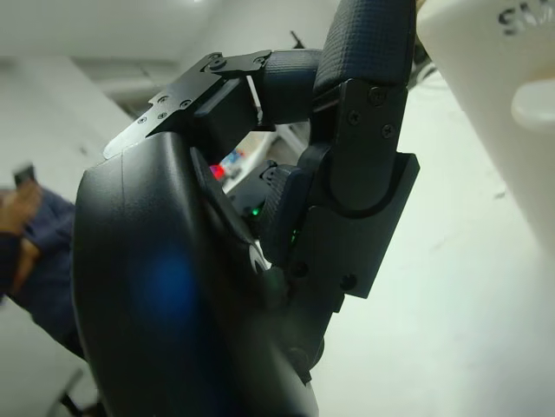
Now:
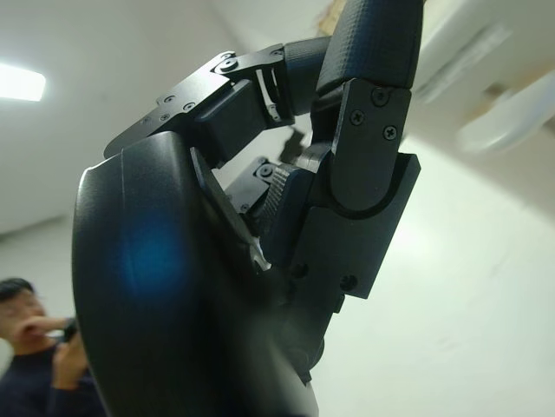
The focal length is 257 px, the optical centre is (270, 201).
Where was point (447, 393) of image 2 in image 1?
[366, 334]
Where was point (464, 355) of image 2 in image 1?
[393, 308]
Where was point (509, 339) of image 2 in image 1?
[440, 308]
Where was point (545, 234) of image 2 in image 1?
[516, 229]
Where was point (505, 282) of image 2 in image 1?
[456, 259]
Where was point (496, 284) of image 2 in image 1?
[447, 258]
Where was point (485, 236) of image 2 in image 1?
[455, 213]
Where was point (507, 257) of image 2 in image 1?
[468, 238]
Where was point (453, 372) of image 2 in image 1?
[378, 318]
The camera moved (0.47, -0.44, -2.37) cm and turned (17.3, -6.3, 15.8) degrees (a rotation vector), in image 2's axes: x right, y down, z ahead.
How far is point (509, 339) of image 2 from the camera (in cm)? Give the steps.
Match in image 1: (440, 308)
Lens distortion: too large to triangulate
Depth by eye ≈ 17.0 cm
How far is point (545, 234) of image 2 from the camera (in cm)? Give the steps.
Match in image 1: (516, 229)
Lens distortion: too large to triangulate
Depth by eye ≈ 18.3 cm
